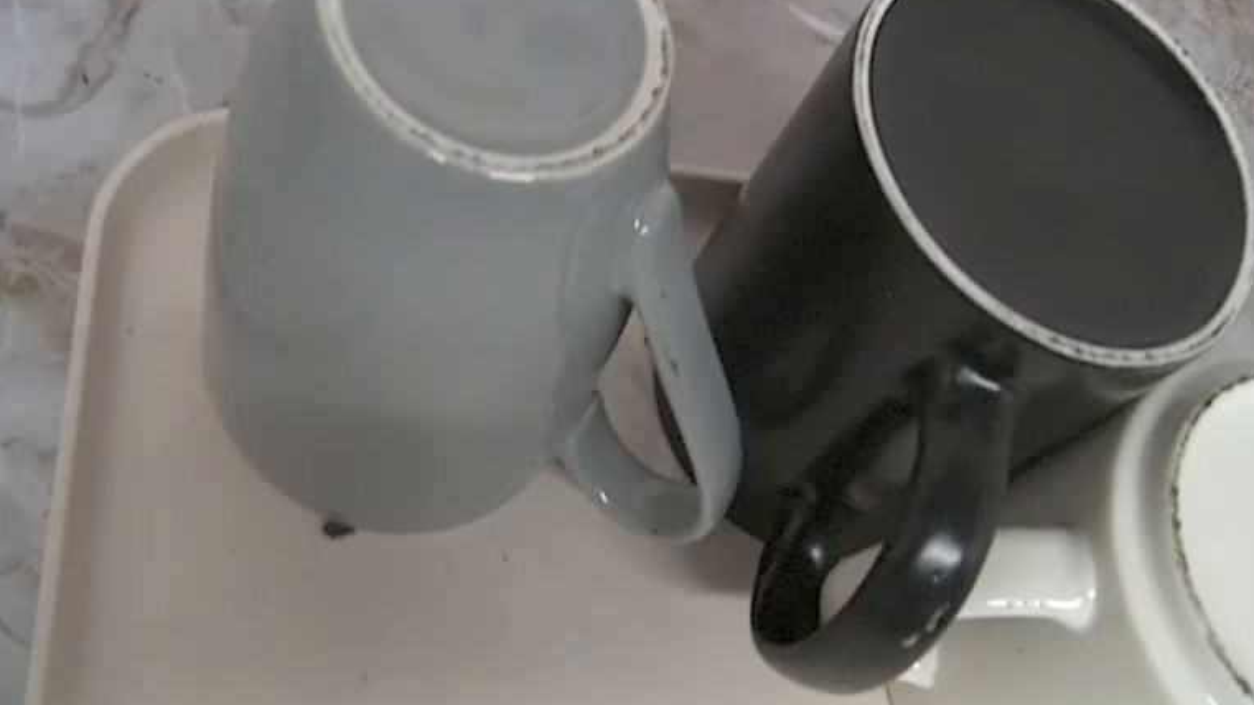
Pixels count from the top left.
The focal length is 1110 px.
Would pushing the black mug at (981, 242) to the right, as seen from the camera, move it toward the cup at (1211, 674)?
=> yes
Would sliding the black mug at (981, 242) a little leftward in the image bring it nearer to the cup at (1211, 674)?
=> no
